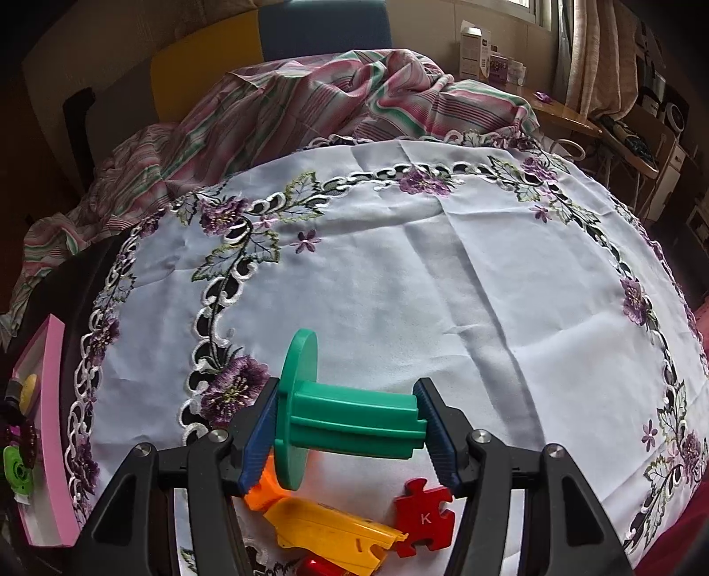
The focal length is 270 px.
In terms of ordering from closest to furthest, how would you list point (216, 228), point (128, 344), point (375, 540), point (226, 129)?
point (375, 540), point (128, 344), point (216, 228), point (226, 129)

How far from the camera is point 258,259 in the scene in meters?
0.238

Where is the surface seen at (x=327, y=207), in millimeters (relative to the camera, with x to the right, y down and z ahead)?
(-22, -106, 266)

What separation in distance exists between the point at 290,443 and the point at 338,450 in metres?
0.020

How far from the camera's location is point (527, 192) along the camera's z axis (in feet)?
0.862

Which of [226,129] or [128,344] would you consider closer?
[128,344]

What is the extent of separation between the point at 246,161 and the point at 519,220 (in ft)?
1.487

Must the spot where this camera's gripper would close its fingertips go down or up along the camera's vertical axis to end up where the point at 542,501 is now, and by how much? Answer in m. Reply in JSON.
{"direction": "down", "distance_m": 0.018}

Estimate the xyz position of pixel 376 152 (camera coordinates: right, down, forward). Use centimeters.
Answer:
(3.7, -20.6, 31.3)

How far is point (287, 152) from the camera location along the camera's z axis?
15.50 inches

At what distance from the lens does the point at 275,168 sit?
12.38 inches

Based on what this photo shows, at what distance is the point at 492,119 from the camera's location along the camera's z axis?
30.8 centimetres

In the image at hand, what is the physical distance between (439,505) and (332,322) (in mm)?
141

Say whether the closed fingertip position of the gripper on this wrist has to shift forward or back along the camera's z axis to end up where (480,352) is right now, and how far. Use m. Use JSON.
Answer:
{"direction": "forward", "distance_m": 0.042}

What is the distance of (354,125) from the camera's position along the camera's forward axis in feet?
1.140

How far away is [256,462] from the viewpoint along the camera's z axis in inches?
2.93

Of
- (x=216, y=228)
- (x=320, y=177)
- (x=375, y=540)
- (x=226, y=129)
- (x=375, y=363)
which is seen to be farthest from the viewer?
(x=226, y=129)

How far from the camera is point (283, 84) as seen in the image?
0.339 metres

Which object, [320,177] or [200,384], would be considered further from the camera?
[320,177]

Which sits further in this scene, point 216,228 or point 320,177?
point 320,177

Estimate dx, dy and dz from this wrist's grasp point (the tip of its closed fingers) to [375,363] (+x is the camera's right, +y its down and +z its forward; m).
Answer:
(0.017, -0.001, 0.047)

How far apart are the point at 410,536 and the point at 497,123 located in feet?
1.671

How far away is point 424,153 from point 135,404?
1.371 feet

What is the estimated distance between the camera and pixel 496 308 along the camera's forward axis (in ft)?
0.613

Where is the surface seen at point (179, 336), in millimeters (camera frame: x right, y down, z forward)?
(-145, 23, 201)

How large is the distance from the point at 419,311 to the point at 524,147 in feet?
1.258

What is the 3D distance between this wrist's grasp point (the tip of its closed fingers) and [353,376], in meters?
0.044
